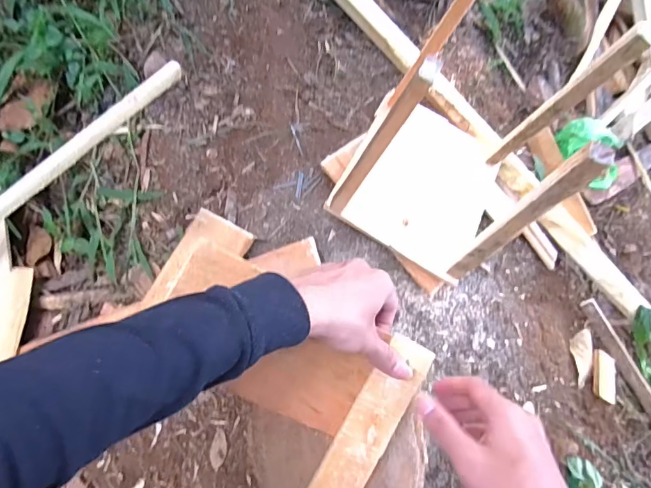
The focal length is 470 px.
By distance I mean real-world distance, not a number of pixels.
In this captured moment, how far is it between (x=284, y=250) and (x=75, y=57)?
46.1cm

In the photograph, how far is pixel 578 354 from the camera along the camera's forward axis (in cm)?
74.9

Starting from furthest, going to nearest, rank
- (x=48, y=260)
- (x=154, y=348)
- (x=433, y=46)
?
1. (x=48, y=260)
2. (x=433, y=46)
3. (x=154, y=348)

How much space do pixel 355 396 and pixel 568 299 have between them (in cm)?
54.0

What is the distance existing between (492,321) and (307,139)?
15.36 inches

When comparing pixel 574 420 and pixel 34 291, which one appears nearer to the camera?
pixel 574 420

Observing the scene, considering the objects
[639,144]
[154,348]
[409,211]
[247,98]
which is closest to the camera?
[154,348]

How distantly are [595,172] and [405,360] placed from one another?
0.234 m

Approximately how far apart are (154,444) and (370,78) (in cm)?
62.4

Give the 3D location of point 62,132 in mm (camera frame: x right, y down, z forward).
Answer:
(-443, -191, 782)

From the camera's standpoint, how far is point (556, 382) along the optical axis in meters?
0.704

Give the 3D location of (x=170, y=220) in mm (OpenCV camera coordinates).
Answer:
(-238, -38, 721)

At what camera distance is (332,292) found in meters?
0.369

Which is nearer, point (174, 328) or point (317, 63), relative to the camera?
point (174, 328)

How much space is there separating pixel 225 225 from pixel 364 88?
316 mm

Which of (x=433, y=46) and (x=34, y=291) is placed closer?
(x=433, y=46)

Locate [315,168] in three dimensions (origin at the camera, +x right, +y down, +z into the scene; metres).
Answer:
(-0.015, -0.118, 0.708)

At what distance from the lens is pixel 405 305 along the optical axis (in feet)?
2.182

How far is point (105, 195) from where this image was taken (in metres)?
0.747

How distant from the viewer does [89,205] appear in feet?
2.474

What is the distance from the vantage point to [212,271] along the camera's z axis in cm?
41.0

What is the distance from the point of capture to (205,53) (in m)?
0.739

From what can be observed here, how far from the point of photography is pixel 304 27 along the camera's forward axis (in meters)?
0.740
